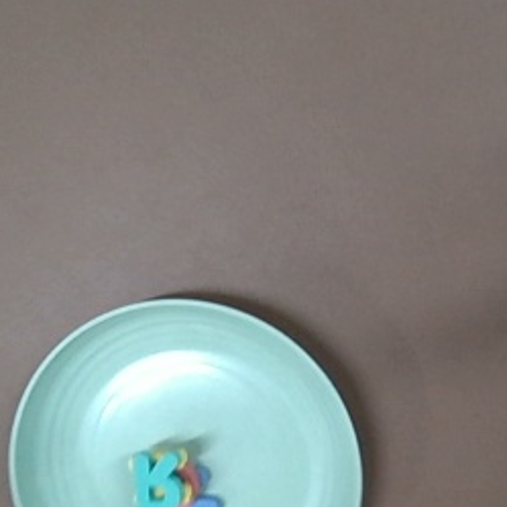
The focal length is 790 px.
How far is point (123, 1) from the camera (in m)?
0.422
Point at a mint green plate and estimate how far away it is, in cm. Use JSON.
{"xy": [198, 375], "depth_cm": 44.9}
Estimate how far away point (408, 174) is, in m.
0.421
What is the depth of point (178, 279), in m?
0.444
